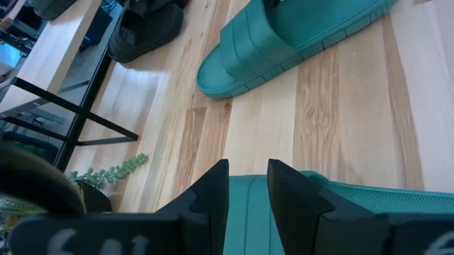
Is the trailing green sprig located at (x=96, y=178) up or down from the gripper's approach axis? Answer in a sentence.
To aim directly at the trailing green sprig located at (x=96, y=178), the end effector must shift, in its own frame, down.
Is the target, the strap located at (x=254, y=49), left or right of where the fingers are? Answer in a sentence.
Relative to the end effector, the strap located at (x=254, y=49) falls on the right.
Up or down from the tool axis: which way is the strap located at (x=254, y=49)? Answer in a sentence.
For pointing at the strap located at (x=254, y=49), the required vertical shift in the tool frame is up.
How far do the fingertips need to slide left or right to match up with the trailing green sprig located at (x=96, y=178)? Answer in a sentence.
The left-right offset of the trailing green sprig located at (x=96, y=178) with respect to the end effector is 0.221 m to the left.
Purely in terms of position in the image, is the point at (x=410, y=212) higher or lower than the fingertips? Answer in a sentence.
In the image, the point at (x=410, y=212) appears lower than the fingertips.
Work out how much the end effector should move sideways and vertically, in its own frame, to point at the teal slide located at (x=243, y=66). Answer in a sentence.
The alignment correction needed for the teal slide located at (x=243, y=66) in the gripper's frame is 0.007 m to the right and 0.032 m up.
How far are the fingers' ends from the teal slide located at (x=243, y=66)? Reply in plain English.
Distance from the fingertips to the teal slide located at (x=243, y=66): 0.191 m.
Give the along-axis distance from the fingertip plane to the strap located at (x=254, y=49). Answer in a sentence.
To be level with the strap located at (x=254, y=49), the gripper must still advance 0.178 m.
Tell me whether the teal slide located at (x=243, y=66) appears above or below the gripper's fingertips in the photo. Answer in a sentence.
In the photo, the teal slide located at (x=243, y=66) is above the gripper's fingertips.
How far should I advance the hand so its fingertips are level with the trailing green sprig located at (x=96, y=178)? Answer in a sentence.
In the gripper's forward direction, the gap from the tips to the trailing green sprig located at (x=96, y=178) measures 0.219 m.
